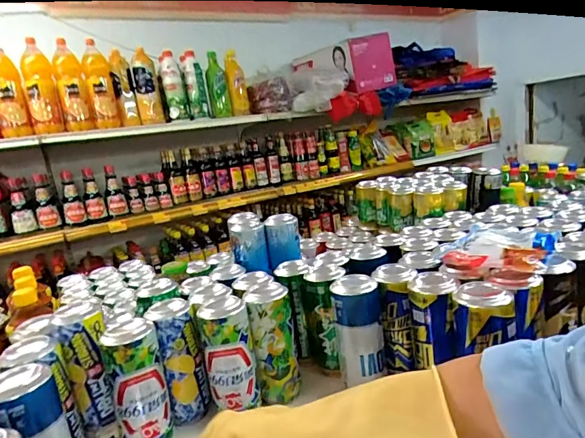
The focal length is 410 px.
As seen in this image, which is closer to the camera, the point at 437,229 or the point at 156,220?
the point at 437,229

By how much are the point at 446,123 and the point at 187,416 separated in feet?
7.20

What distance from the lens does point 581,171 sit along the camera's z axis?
3.726ft

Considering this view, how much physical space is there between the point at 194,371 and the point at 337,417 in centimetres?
25.2

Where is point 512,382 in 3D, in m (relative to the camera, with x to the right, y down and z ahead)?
(0.170, 0.127, 0.315)

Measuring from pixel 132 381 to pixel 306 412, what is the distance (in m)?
0.23

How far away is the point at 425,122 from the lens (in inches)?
89.82

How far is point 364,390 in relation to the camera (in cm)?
37.0

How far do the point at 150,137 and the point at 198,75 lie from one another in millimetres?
356

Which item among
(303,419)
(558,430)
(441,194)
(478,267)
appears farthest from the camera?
(441,194)

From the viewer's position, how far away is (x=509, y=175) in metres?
1.33

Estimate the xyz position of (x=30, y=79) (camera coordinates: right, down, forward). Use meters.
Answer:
(-0.937, -0.499, 1.460)

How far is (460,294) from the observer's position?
1.511 feet

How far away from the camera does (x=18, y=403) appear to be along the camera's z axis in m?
0.39

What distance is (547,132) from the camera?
2.50m

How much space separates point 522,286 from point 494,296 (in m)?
0.05

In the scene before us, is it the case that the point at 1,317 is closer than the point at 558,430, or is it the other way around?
the point at 558,430

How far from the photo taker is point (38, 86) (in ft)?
4.86

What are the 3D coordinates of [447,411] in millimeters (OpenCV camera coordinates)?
(124, 155, 327)

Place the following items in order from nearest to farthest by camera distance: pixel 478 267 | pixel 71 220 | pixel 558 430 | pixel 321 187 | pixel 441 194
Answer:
pixel 558 430 < pixel 478 267 < pixel 441 194 < pixel 71 220 < pixel 321 187

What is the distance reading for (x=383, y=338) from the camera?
562 millimetres

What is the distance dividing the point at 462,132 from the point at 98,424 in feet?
7.65

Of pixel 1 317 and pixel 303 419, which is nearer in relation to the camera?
pixel 303 419
